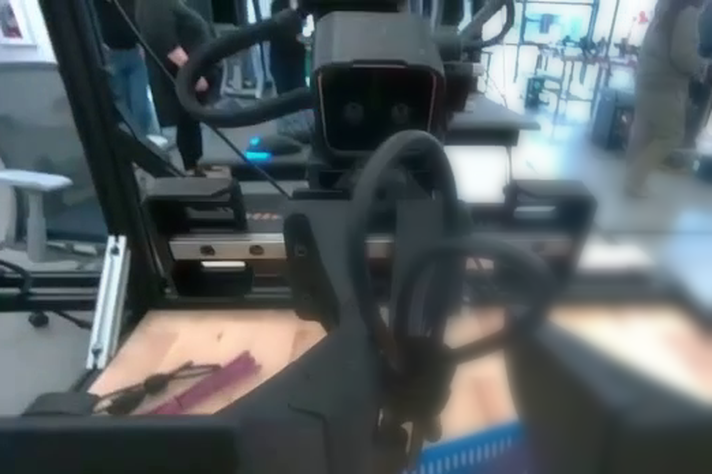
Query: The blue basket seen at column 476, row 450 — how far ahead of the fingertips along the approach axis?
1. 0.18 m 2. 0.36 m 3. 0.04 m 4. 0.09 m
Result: 1.
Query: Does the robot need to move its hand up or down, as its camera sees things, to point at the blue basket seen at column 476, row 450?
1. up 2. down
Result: 2.
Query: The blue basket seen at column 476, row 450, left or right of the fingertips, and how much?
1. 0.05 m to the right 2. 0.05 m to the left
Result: 1.
